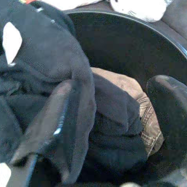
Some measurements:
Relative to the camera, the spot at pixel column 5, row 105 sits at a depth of 12 centimeters.
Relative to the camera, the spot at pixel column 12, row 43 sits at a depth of 13 centimeters.
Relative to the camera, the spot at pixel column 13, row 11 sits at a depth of 13 centimeters.
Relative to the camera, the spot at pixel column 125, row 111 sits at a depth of 20 centimeters.
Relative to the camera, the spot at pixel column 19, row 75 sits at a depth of 13 centimeters.
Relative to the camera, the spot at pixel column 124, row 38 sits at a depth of 31 centimeters.
